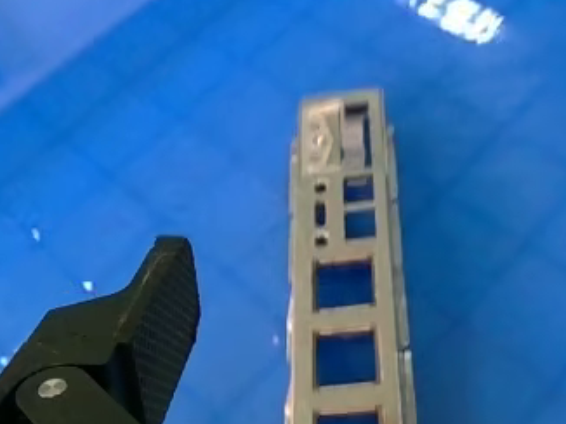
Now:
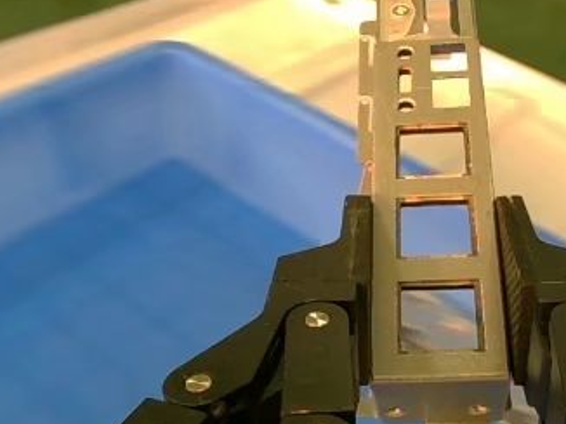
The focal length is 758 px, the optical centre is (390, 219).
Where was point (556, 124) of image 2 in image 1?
out of view
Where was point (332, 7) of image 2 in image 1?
out of view
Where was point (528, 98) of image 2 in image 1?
out of view
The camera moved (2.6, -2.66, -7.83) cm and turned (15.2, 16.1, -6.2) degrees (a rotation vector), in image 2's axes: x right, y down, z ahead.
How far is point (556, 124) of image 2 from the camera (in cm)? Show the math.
In image 1: out of view, so can't triangulate
Estimated depth ≈ 55.2 cm
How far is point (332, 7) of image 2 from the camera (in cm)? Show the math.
In image 1: out of view, so can't triangulate
Estimated depth ≈ 63.5 cm
